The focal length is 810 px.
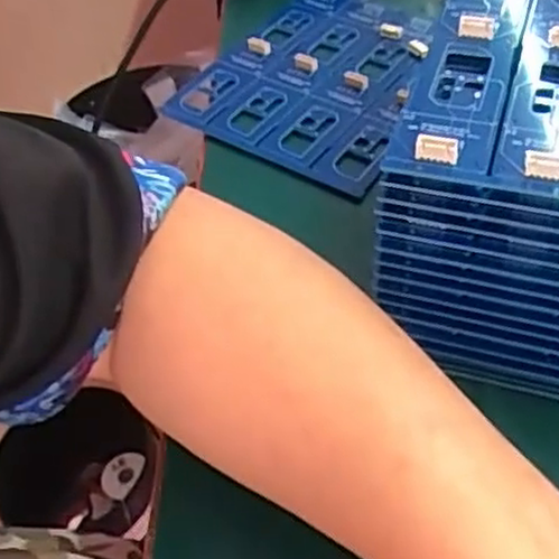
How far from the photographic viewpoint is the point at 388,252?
0.341m

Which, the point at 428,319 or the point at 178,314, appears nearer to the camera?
the point at 178,314

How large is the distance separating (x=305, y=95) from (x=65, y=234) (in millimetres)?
289

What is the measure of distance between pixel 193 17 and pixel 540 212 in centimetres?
101.1

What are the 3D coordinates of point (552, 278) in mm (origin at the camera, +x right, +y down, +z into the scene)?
(109, 0, 318)

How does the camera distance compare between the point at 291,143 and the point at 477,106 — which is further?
the point at 291,143

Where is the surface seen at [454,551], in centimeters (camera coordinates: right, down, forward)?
(4.8, 7.4, 22.8)

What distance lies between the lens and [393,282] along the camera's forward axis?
13.86 inches

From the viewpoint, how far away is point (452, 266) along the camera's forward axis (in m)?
0.331

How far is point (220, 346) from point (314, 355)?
3.9 cm

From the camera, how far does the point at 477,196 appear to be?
0.982 ft

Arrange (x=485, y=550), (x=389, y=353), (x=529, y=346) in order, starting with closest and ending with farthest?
(x=485, y=550)
(x=389, y=353)
(x=529, y=346)

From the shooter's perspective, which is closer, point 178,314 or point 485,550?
point 485,550

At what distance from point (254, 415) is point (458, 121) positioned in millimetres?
139

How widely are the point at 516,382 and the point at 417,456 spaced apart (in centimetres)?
14.1

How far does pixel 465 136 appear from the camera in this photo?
311mm

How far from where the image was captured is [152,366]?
1.068 ft

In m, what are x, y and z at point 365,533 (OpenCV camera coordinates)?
(0.027, 0.079, 0.261)

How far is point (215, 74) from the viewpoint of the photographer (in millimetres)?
564

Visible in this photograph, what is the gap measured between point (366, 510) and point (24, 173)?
0.518 feet

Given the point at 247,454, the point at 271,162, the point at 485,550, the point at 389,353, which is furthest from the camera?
the point at 271,162

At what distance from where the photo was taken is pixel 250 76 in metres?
0.562

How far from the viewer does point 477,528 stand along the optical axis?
0.754 ft
